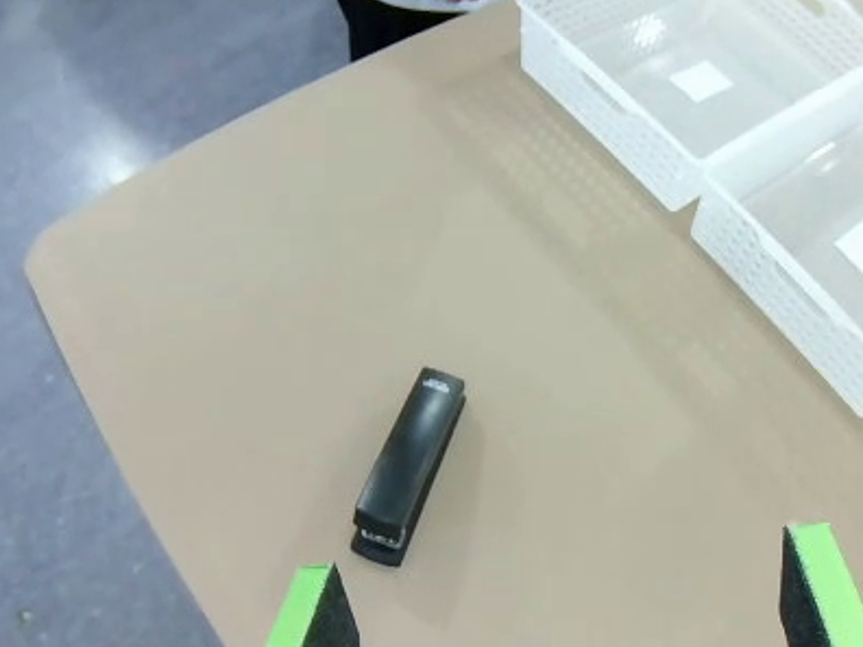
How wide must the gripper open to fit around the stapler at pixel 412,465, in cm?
3.4 cm

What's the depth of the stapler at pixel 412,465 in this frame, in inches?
17.5 in

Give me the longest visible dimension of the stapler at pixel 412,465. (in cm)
11.9 cm

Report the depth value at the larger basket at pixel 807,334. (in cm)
53.2 cm

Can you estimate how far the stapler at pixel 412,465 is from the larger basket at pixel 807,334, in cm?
29.4 cm

